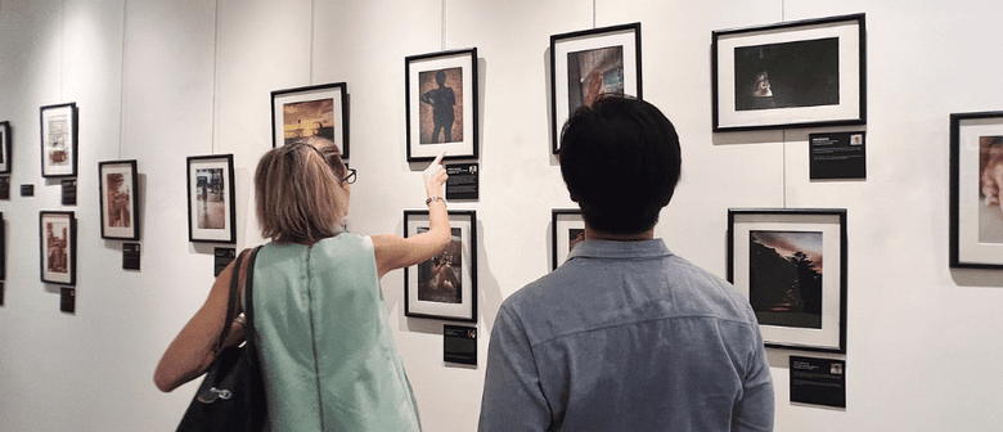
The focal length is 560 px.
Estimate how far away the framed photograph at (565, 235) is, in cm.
207.8
